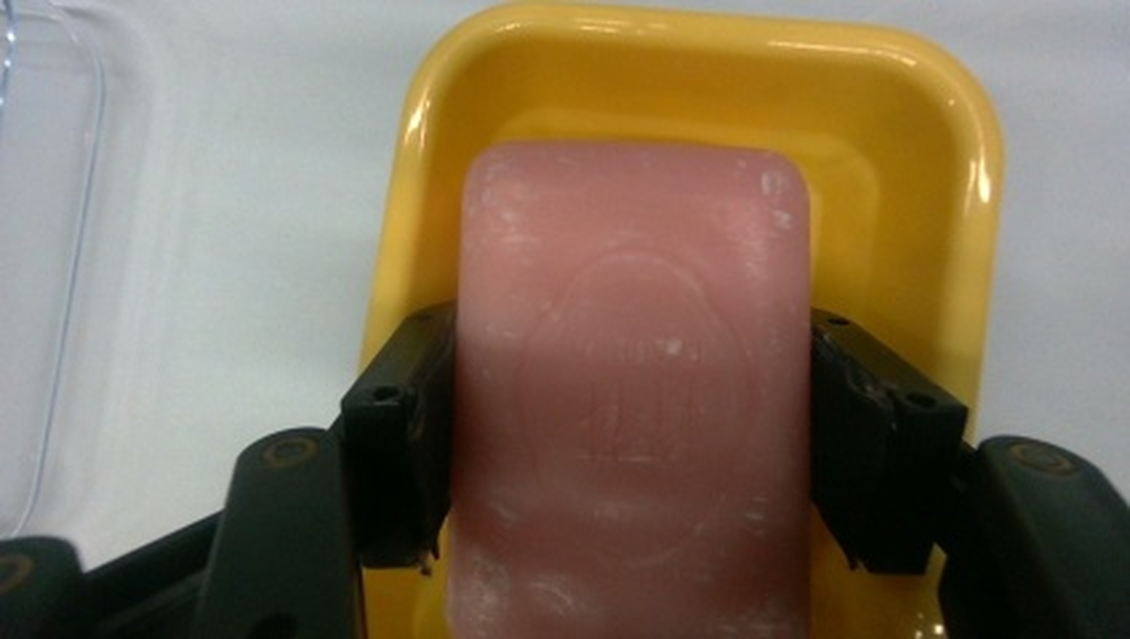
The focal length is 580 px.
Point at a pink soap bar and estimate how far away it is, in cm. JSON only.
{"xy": [630, 483], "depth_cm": 7.1}
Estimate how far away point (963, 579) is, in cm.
6.6
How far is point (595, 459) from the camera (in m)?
0.07
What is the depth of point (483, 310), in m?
0.07
